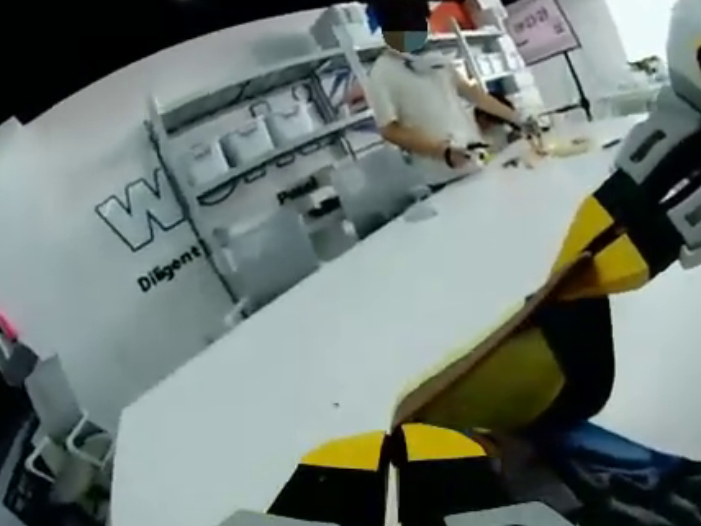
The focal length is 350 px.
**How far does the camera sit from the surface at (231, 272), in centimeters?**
~202.0 centimeters

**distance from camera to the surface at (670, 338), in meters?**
~0.261 meters

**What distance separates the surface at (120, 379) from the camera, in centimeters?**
~208.2 centimeters

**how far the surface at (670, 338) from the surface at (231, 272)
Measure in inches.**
~81.3 inches

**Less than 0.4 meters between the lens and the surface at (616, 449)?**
yes

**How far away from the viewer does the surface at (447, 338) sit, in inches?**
~19.5 inches

